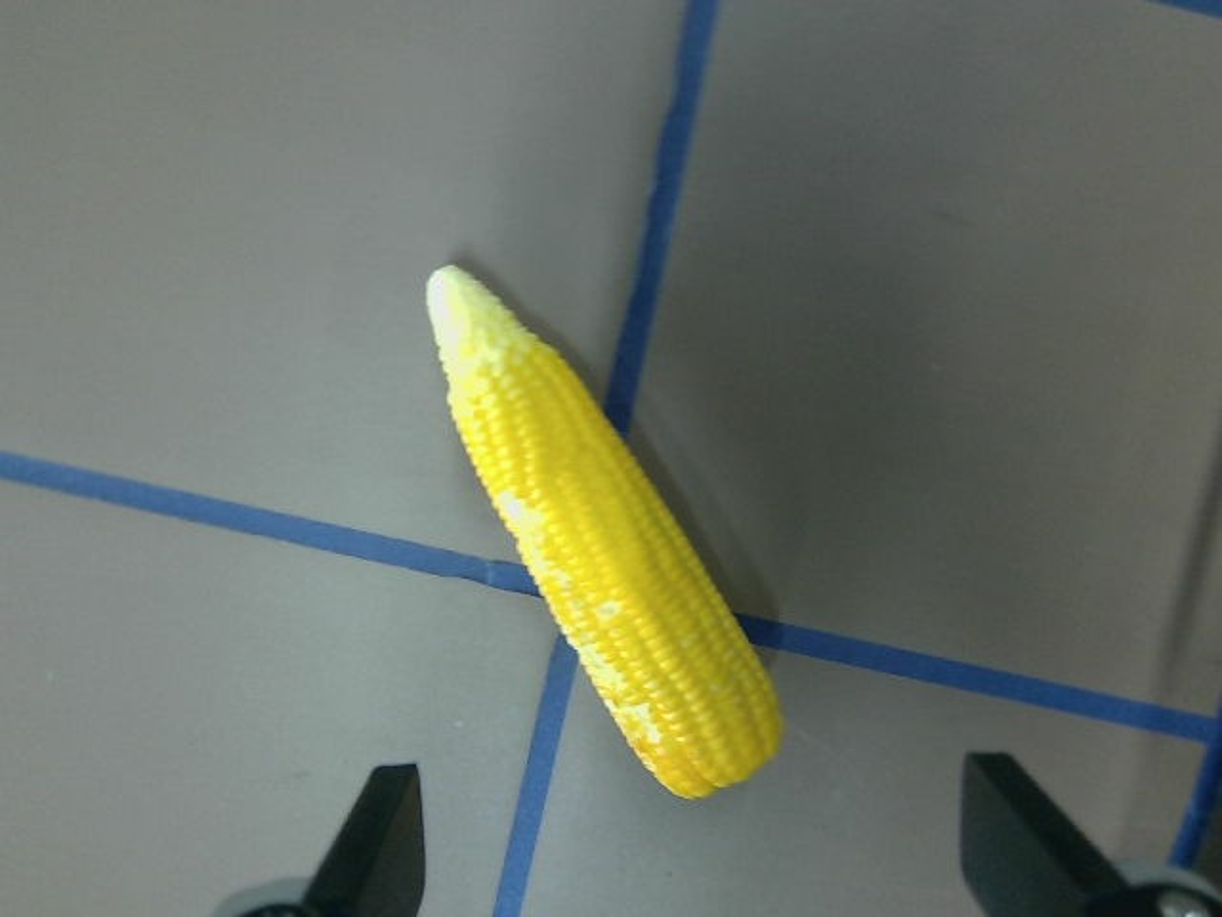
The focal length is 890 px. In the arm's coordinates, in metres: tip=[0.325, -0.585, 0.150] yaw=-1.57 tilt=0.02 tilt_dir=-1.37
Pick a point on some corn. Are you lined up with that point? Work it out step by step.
Corn: at (673, 667)
Going straight down, the gripper lands at: (653, 613)
Gap right in the image ≈ 0.006 m
Gap up in the image ≈ -0.017 m
Image right, in the arm's axes = (cos(yaw), sin(yaw)) = (cos(-1.57), sin(-1.57)) = (0.001, -1.000)
Image up, in the arm's axes = (-sin(yaw), cos(yaw)) = (1.000, 0.001)
Move = gap right × image right + gap up × image up = 0.006 × (0.001, -1.000) + (-0.017) × (1.000, 0.001) = (-0.017, -0.006) m
Target = tip + move = (0.325, -0.585) + (-0.017, -0.006) = (0.308, -0.591) m
Length of the move = √((-0.017)² + (-0.006)²) = 0.018 m
Lined up (within 0.02 m)? 0.018 < 0.02, so yes
